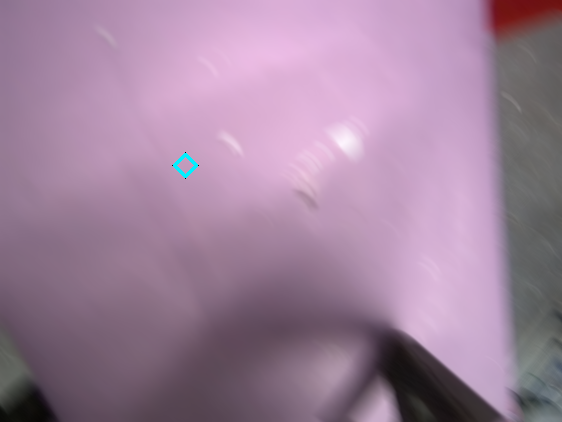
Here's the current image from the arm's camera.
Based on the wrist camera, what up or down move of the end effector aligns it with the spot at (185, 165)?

Up: 0.068 m.

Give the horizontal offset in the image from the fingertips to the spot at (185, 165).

Left: 0.009 m.

